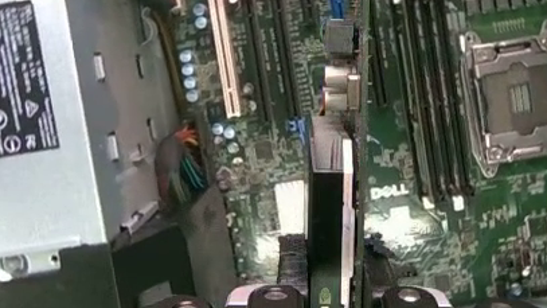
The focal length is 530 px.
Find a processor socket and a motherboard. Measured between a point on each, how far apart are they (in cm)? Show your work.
Processor socket: at (519, 96), depth ≈ 36.8 cm
Motherboard: at (514, 171), depth ≈ 37.3 cm
Difference across the image ≈ 5.3 cm
Depth difference = 37.3 − 36.8 = 0.5 cm
Distance = √(difference across the image² + depth difference²) = √(5.3² + 0.5²) = 5.3 cm
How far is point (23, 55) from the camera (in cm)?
22.4
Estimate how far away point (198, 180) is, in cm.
34.6
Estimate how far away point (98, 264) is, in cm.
22.8
